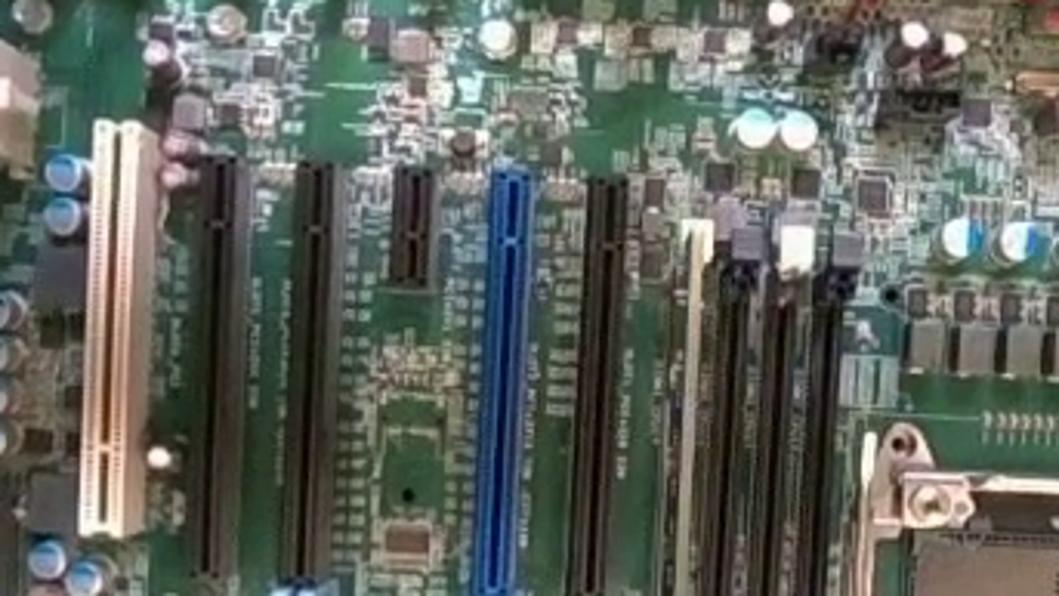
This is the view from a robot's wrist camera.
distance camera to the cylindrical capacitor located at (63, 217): 25.0 cm
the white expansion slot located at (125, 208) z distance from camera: 24.4 cm
